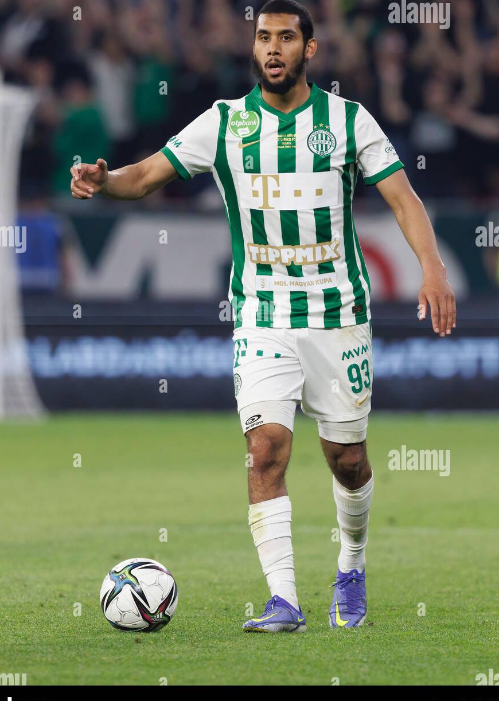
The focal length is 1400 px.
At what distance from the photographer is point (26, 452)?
12079mm

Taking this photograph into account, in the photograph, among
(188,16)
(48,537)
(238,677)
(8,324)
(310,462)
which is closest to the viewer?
(238,677)

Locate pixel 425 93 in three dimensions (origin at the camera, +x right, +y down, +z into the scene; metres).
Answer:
(2.13, -3.12, 17.00)

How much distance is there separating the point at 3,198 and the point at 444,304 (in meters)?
9.67

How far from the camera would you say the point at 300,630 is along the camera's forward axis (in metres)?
5.24

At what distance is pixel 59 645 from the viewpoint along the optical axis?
16.4 feet

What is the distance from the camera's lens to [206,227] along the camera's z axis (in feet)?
49.0

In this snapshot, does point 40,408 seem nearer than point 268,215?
No

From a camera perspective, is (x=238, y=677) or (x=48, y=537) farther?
(x=48, y=537)

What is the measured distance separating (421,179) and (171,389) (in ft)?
13.7

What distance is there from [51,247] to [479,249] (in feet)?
14.8

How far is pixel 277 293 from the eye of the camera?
17.9ft

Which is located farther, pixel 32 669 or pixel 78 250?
pixel 78 250

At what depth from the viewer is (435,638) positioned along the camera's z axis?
16.9 feet

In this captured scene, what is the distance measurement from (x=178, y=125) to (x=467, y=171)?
11.7 ft

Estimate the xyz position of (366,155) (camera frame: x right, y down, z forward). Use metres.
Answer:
(0.45, -0.76, 5.46)

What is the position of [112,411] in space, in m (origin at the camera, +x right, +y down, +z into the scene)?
(-1.46, 0.65, 14.94)

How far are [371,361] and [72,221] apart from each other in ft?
31.9

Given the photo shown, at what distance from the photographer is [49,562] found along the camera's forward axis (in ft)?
23.6

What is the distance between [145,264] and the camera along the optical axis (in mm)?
15040

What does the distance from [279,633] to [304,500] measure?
443cm

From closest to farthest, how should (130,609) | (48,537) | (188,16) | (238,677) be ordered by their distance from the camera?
(238,677)
(130,609)
(48,537)
(188,16)

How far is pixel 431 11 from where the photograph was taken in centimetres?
1725
